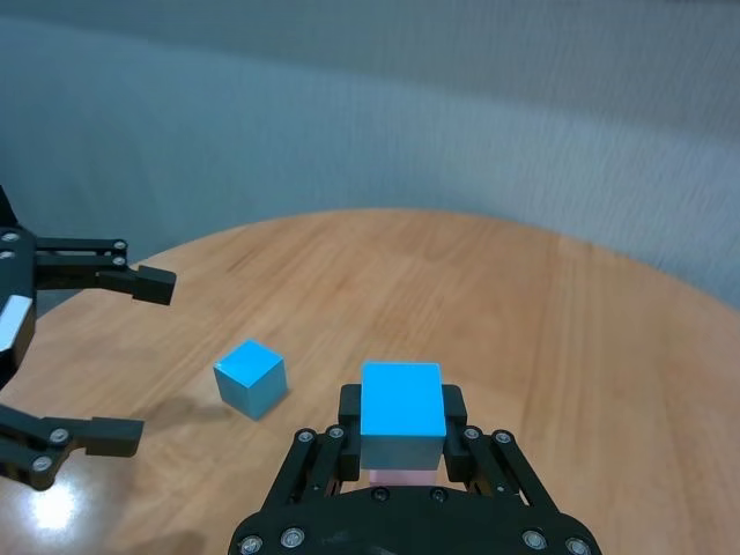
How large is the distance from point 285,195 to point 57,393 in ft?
1.600

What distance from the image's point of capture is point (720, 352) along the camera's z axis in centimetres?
32.7

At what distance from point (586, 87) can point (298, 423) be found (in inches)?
14.49

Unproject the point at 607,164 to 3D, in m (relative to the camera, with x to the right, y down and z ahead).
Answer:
(0.218, -0.106, 0.415)

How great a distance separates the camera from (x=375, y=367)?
158 mm

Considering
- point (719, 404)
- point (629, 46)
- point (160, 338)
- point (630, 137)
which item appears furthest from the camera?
point (630, 137)

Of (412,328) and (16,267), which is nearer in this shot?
(16,267)

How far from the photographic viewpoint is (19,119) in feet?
4.483

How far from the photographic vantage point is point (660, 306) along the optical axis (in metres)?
0.371

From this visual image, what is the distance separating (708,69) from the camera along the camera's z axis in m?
0.342

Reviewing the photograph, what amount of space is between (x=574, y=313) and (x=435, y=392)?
0.834 ft

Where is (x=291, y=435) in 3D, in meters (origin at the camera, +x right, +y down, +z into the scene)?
(-0.046, 0.092, 0.269)

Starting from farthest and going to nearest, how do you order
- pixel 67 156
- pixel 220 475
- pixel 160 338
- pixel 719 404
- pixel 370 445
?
pixel 67 156 > pixel 160 338 > pixel 719 404 > pixel 220 475 > pixel 370 445

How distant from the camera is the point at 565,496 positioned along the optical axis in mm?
238

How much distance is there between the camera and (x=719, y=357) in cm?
32.3

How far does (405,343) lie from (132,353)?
0.195 metres

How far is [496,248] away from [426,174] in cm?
14.6

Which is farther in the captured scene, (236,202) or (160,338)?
(236,202)

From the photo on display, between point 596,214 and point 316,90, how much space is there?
1.225 feet

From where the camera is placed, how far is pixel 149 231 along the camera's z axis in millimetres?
1123

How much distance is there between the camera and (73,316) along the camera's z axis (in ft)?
1.163

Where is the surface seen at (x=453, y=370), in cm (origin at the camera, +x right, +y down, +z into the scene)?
(5.7, 6.2, 31.3)

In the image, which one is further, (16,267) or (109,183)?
(109,183)
